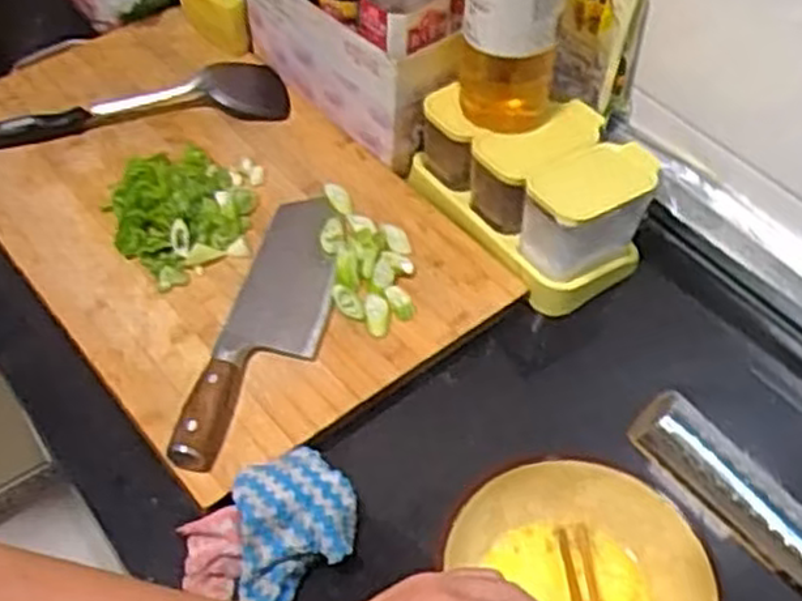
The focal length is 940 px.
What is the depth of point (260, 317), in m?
0.770
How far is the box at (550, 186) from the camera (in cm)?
84.0
